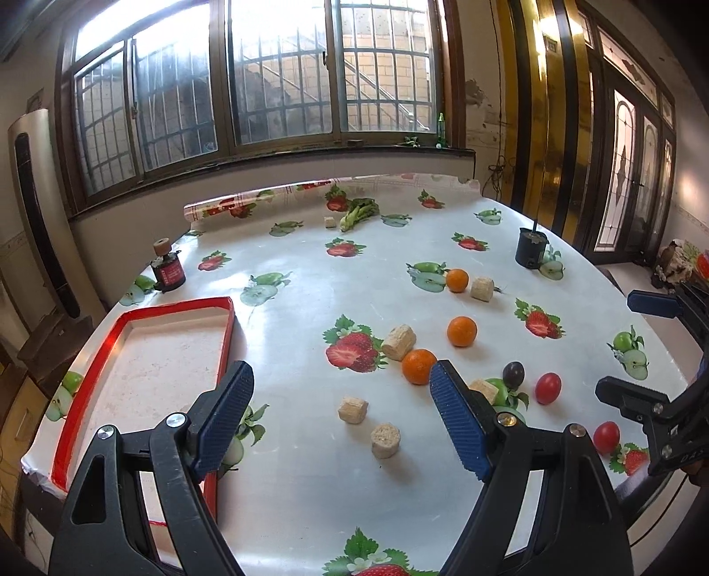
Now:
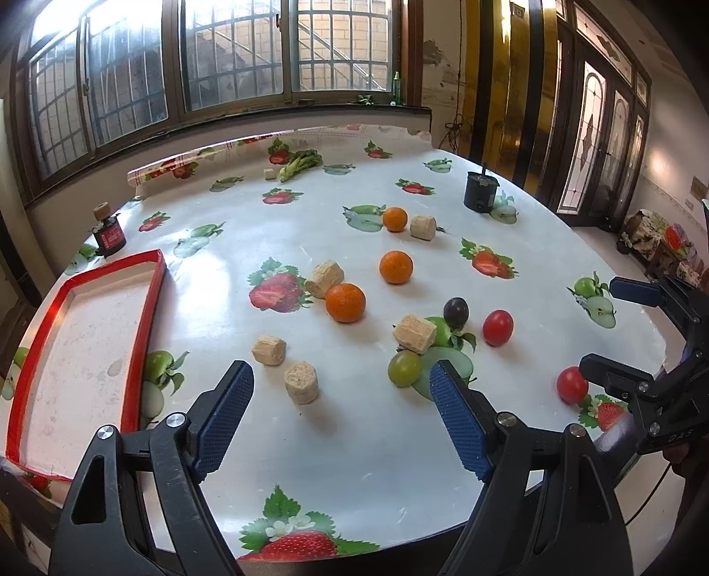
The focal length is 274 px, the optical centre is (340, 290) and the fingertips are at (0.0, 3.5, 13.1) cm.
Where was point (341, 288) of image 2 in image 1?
[418, 354]
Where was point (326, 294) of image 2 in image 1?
[403, 359]
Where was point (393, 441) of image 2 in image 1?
[458, 490]
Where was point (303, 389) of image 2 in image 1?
[389, 447]
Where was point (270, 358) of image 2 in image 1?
[355, 418]
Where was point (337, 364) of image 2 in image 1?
[413, 423]
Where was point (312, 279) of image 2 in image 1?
[389, 343]
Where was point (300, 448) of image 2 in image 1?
[379, 495]
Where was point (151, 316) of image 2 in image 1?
[225, 365]
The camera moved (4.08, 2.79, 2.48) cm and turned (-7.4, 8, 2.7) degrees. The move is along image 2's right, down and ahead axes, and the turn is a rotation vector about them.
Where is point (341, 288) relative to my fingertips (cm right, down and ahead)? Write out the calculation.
Match in image 1: (418, 354)
Lens distortion: too large to triangulate
Depth by eye ~ 24.6 cm
Right of the camera = (x - centre x) * depth / focal length = (341 - 340) * 24.6 / 274 = 0.1 cm
Down from the camera = (y - centre y) * depth / focal length = (288 - 290) * 24.6 / 274 = -0.2 cm
From the fingertips = (right, down, depth) - fingertips = (0.1, -0.2, 24.6) - (0.0, 3.5, 13.1) = (0.1, -3.7, 11.5) cm
Between the fingers? no
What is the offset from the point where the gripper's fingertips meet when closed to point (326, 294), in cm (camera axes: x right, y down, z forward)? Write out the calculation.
Match in image 1: (403, 359)
Lens distortion: too large to triangulate
Depth by eye ~ 25.0 cm
Right of the camera = (x - centre x) * depth / focal length = (326 - 340) * 25.0 / 274 = -1.3 cm
Down from the camera = (y - centre y) * depth / focal length = (294 - 290) * 25.0 / 274 = 0.4 cm
From the fingertips = (right, down, depth) - fingertips = (-1.3, 0.4, 25.0) - (0.0, 3.5, 13.1) = (-1.3, -3.1, 11.9) cm
Between the fingers? no
